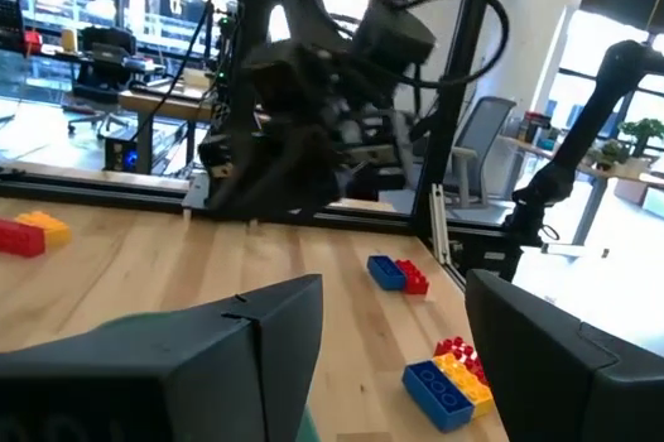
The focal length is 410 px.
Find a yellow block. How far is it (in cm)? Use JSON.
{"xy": [462, 378], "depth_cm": 39.1}
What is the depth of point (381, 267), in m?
0.594
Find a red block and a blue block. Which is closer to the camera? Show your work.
Red block: pixel (11, 238), depth ≈ 47.6 cm
Blue block: pixel (446, 404), depth ≈ 35.7 cm
Comparison: 35.7 < 47.6
Closer: blue block
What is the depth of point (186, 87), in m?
2.125
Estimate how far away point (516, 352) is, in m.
0.078
